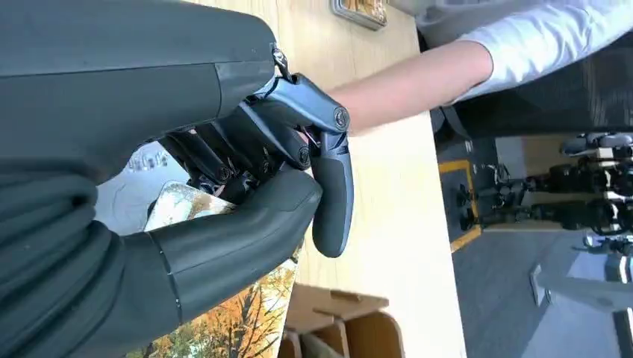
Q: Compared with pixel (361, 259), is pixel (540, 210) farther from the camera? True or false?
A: true
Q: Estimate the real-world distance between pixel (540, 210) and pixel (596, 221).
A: distance from pixel (540, 210) to pixel (596, 221) is roughly 21 centimetres
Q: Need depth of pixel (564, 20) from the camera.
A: In this image, the depth of pixel (564, 20) is roughly 38 centimetres.
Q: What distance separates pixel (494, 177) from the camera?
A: Pixel (494, 177) appears at a camera distance of 185 centimetres.
